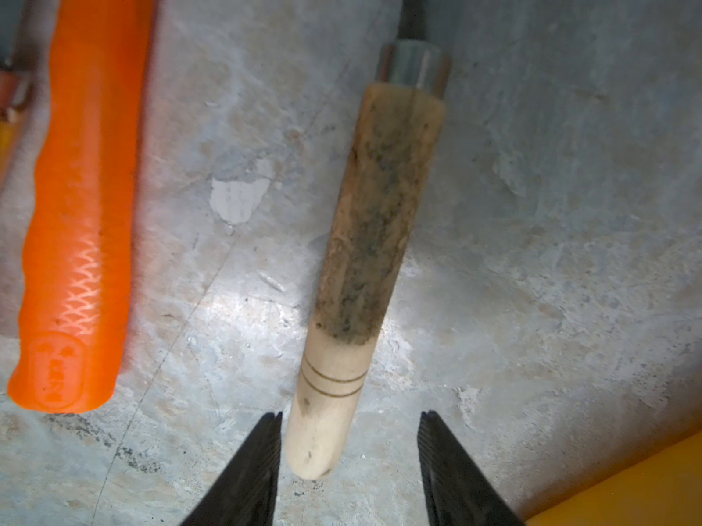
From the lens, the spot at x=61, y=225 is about 0.079 metres away.
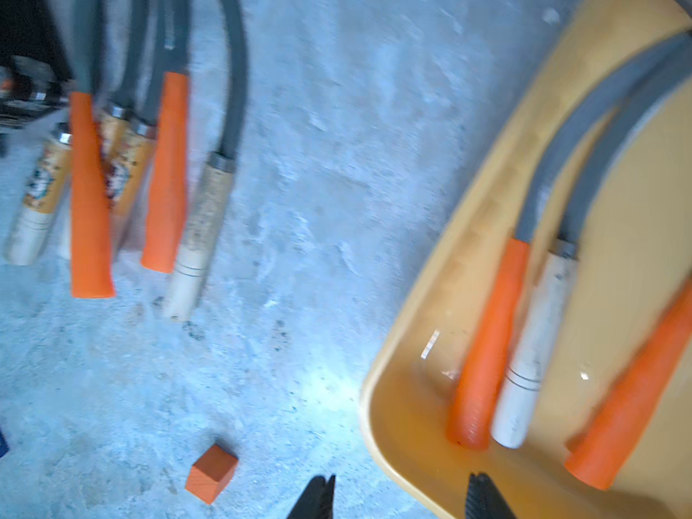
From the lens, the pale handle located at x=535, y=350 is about 0.222 metres away.
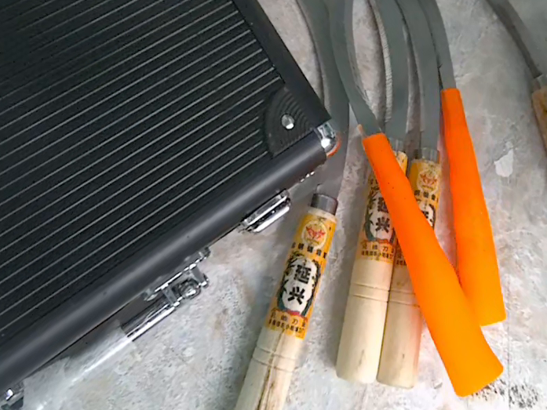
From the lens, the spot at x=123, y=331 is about 0.286 metres away.
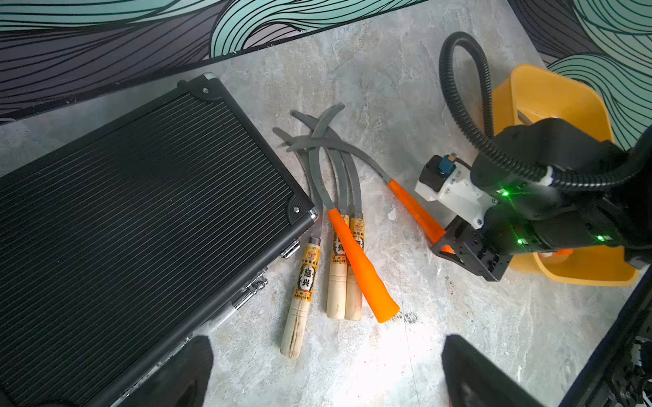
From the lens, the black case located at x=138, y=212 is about 0.228 metres away.
